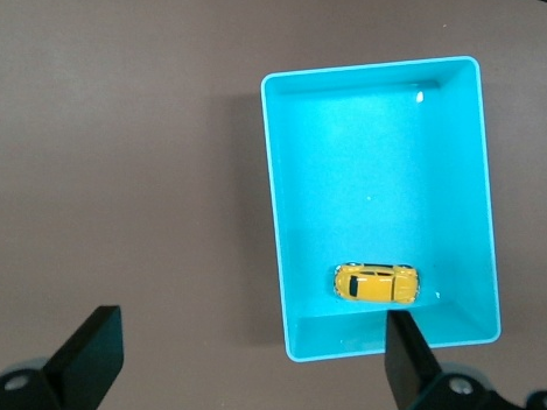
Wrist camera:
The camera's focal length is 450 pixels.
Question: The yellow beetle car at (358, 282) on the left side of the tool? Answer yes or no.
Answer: No

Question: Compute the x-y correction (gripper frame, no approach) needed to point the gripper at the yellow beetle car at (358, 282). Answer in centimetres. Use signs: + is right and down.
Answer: 10.3, 14.5

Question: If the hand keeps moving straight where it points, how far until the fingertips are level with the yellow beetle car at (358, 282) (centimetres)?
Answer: 38.5

